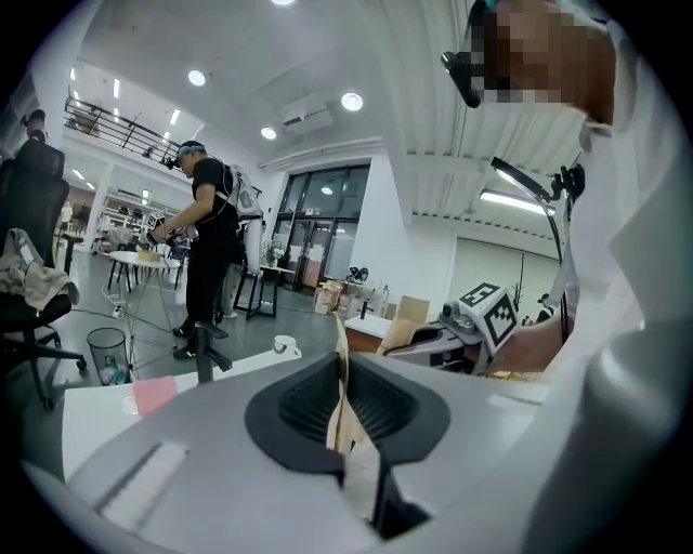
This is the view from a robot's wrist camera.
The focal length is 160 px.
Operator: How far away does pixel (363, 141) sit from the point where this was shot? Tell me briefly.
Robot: Estimated at 3.95 meters.
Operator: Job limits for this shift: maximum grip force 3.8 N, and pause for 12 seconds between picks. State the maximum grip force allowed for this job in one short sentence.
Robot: The maximum grip force is 3.8 N.
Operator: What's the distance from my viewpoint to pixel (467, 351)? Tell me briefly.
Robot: About 0.18 meters from the camera.
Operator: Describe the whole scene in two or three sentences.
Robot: This is a bright indoor workspace with white walls, round ceiling lights and an upper level on the left. A person in dark clothes stands near a white table in the background, while another person in white is close to the camera on the right. An office chair, a wastebasket and some boxes are also around the room.
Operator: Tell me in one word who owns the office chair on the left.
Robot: Unknown
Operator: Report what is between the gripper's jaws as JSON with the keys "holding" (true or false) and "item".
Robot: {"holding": true, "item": "thin, light-brown piece that looks like cardboard"}
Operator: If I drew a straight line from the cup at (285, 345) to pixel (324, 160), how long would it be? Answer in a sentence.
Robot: That's roughly 6.06 meters.
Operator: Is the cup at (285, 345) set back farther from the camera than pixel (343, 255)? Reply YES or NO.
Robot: NO.
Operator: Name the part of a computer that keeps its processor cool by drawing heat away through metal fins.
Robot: The heat sink
